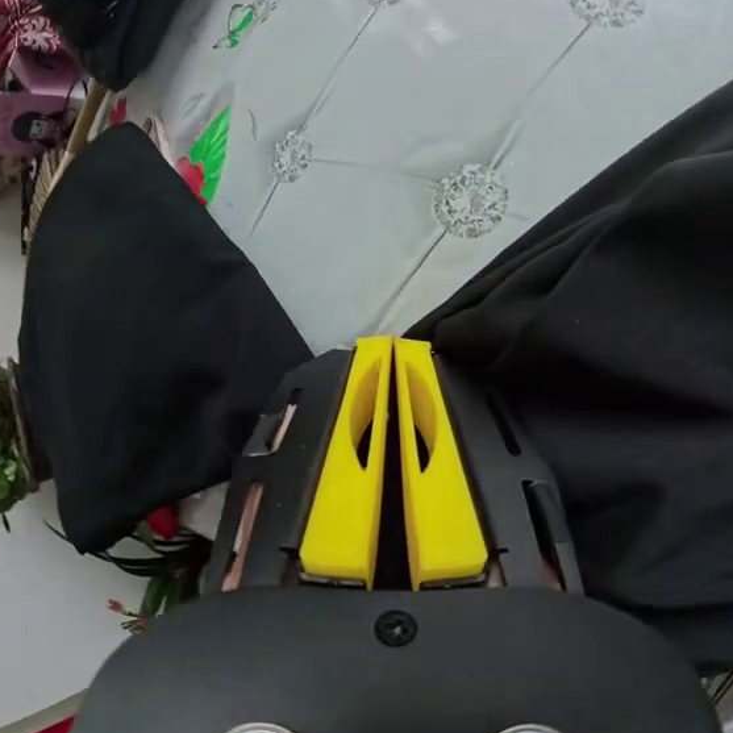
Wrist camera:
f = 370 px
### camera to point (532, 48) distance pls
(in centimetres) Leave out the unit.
8.9

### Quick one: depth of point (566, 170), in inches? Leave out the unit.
3.8

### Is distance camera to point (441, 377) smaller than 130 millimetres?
yes

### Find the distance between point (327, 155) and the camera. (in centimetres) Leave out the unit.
14.9

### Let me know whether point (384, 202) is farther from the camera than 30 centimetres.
no

